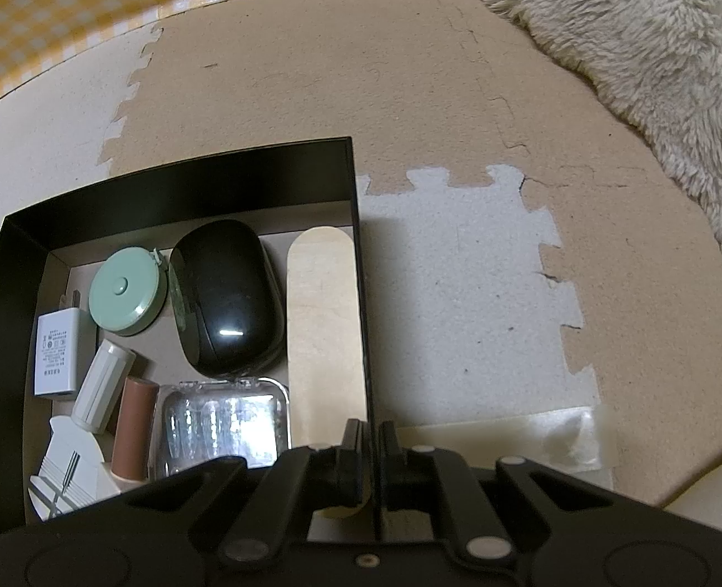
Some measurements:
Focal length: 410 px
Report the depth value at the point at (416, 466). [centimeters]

9

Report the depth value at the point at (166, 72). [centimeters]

30

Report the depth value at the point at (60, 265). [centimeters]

21

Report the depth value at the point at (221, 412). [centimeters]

18

